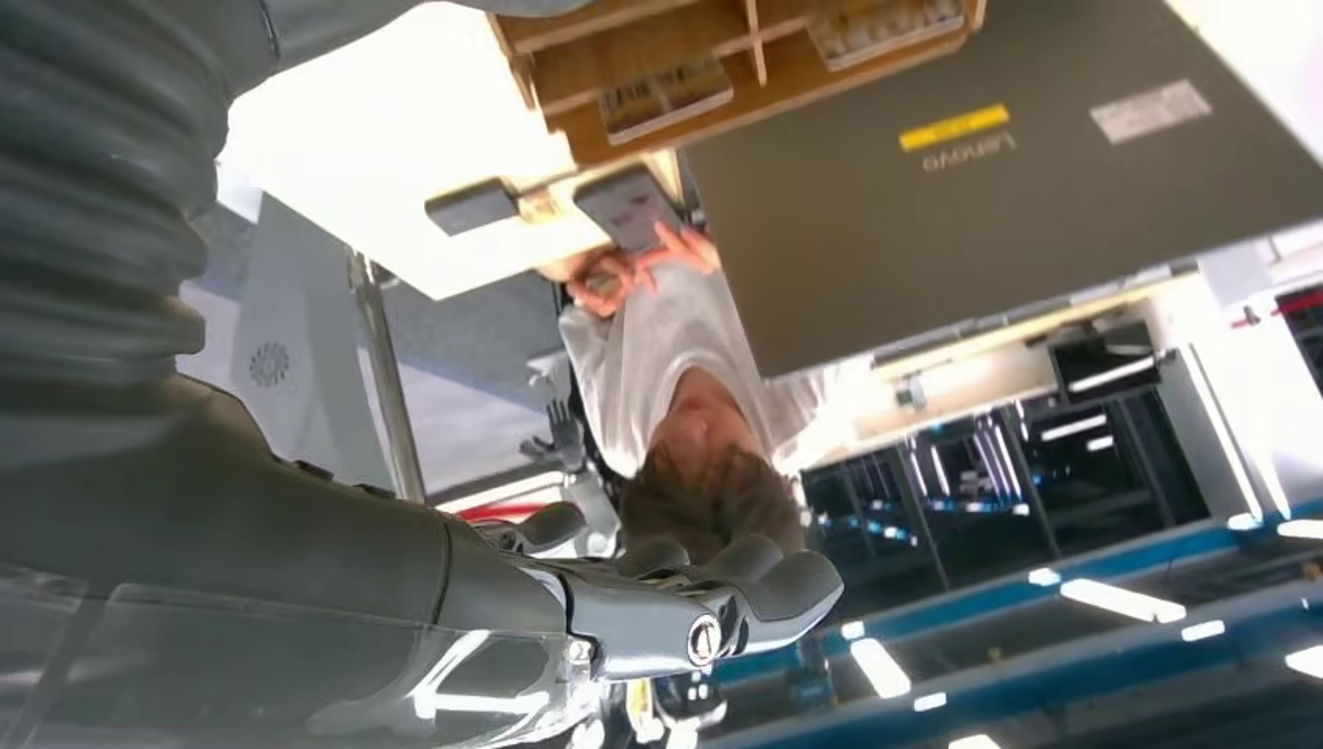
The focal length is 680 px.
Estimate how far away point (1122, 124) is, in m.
0.411
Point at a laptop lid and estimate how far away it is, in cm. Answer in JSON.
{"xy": [1013, 172], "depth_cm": 41.1}
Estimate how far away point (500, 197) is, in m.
0.532
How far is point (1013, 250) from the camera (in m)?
0.391
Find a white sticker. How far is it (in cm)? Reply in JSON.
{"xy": [1150, 113], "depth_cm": 41.0}
